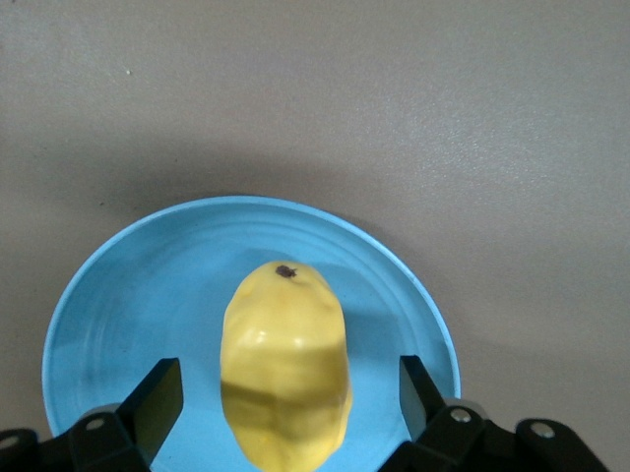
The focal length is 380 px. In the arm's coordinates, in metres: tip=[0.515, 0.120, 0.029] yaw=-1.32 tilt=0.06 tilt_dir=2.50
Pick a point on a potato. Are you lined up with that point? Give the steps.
Potato: pixel (284, 364)
Going straight down, the gripper lands at: (292, 376)
Offset right in the image: about 0.002 m
Offset up in the image: about 0.022 m
Image right, in the arm's axes = (cos(yaw), sin(yaw)) = (cos(-1.32), sin(-1.32)) = (0.248, -0.969)
Image up, in the arm's axes = (-sin(yaw), cos(yaw)) = (0.969, 0.248)
Move = offset right * image right + offset up * image up = 0.002 * (0.248, -0.969) + 0.022 * (0.969, 0.248) = (0.022, 0.004) m
New position = tip + move = (0.515, 0.120) + (0.022, 0.004) = (0.537, 0.124) m
Distance to move = sqrt(0.022^2 + 0.004^2) = 0.022 m
Lined up (within 0.02 m)? 0.022 >= 0.02, so no
